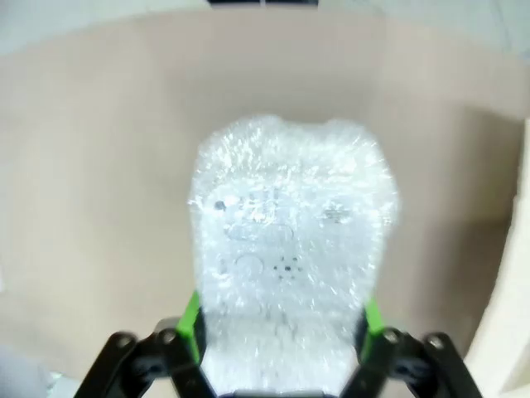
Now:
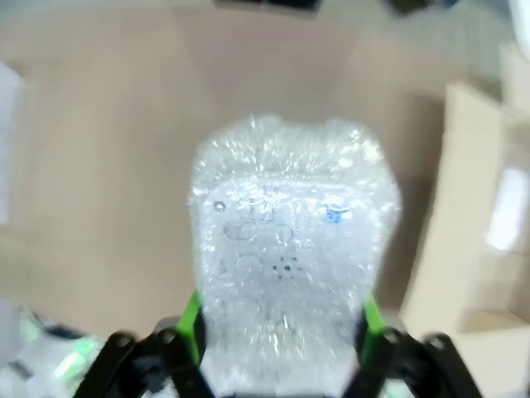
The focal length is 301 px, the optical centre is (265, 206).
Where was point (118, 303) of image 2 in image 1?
hidden
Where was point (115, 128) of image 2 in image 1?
[84, 191]
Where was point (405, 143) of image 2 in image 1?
[460, 178]
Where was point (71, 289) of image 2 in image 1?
[81, 356]
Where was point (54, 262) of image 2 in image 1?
[58, 331]
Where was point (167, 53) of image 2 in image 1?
[127, 85]
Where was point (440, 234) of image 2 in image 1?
[500, 323]
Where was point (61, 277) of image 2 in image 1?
[69, 345]
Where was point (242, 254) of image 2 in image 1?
moved
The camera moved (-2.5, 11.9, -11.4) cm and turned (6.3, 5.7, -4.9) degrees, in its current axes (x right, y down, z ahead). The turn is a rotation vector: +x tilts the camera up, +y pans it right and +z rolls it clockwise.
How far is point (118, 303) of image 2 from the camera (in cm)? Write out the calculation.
Same point in image 1: hidden, so can't triangulate
Depth ~ 45.8 cm
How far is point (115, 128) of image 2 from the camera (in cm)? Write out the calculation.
Same point in image 1: (84, 191)
Lens distortion: too large to triangulate
Depth ~ 42.5 cm
